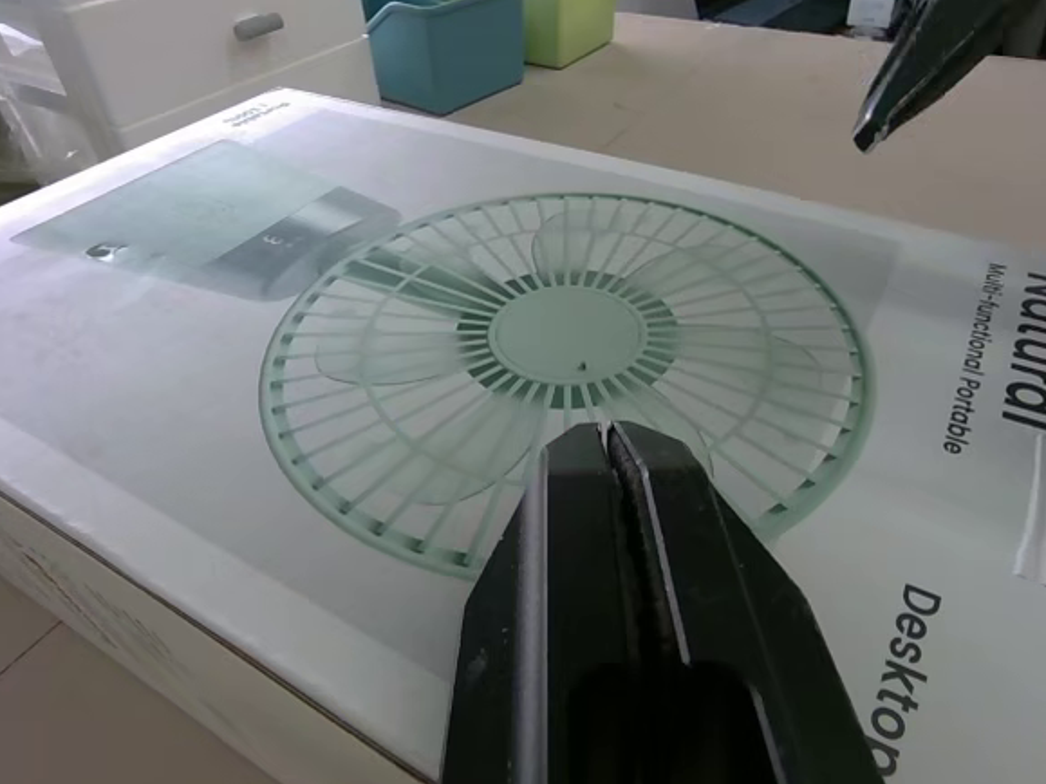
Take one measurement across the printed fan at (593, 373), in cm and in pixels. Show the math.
Real size ≈ 10.6 cm
Endpoints: (262, 416), (859, 340)
Size in pixels = √((859 - 262)² + (416 - 340)²) = 602 px
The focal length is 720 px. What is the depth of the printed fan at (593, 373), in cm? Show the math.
Distance = focal length · real size / size in pixels = 720 · 10.6 / 602 = 12.7 cm
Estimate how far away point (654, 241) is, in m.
0.158
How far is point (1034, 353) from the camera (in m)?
0.128
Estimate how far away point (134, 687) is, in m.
0.164
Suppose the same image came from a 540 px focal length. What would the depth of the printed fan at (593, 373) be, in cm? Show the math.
Distance = focal length · real size / size in pixels = 540 · 10.6 / 602 = 9.5 cm
